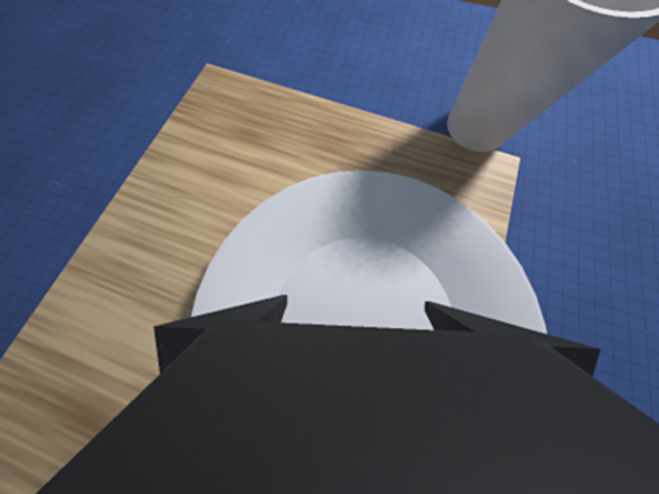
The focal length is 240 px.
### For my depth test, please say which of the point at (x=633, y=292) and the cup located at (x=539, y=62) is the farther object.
the point at (x=633, y=292)

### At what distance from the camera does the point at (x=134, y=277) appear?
about 158 millimetres

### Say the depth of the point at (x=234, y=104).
about 198 millimetres

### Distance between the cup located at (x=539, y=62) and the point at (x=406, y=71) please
about 120 millimetres

